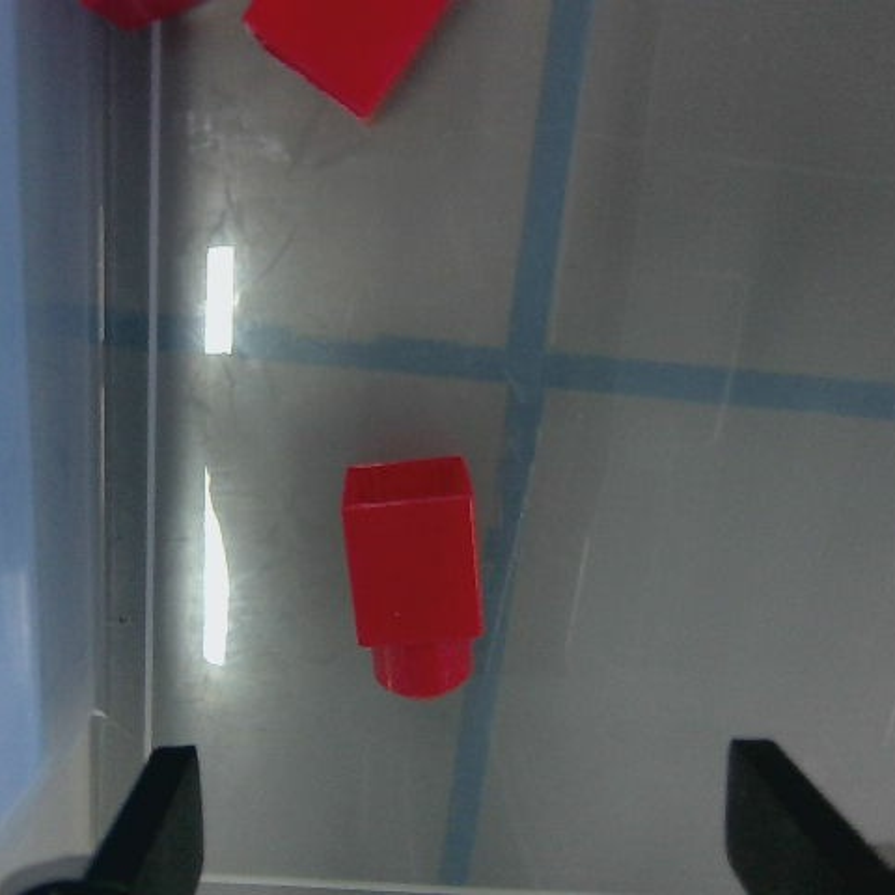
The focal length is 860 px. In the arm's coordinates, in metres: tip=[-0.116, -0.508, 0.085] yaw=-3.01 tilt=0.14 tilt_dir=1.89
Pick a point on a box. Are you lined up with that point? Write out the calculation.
Box: at (416, 565)
Where the gripper would land: (439, 645)
Error right in the picture: about -0.005 m
Error up in the picture: about 0.020 m
Picture right, in the arm's axes = (cos(yaw), sin(yaw)) = (cos(-3.01), sin(-3.01)) = (-0.991, -0.131)
Picture up, in the arm's axes = (-sin(yaw), cos(yaw)) = (0.131, -0.991)
Move = error right * picture right + error up * picture up = -0.005 * (-0.991, -0.131) + 0.020 * (0.131, -0.991) = (0.008, -0.019) m
Target = tip + move = (-0.116, -0.508) + (0.008, -0.019) = (-0.108, -0.527) m
Distance to move = sqrt(0.008^2 + (-0.019)^2) = 0.021 m
Lined up (within 0.02 m)? 0.021 >= 0.02, so no
